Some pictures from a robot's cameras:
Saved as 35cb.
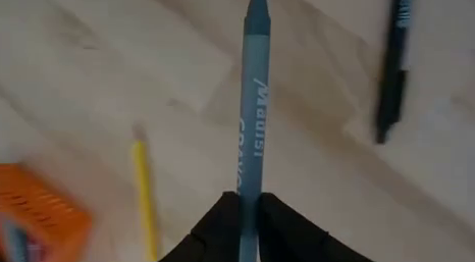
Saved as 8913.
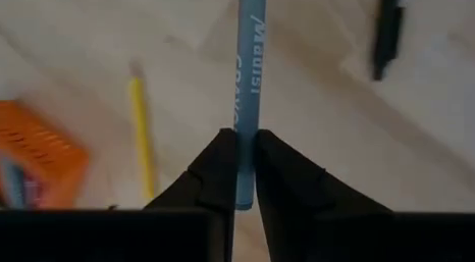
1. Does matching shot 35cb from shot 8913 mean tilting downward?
No
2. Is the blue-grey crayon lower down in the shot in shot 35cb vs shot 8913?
Yes
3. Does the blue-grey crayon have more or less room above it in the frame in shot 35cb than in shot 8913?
More
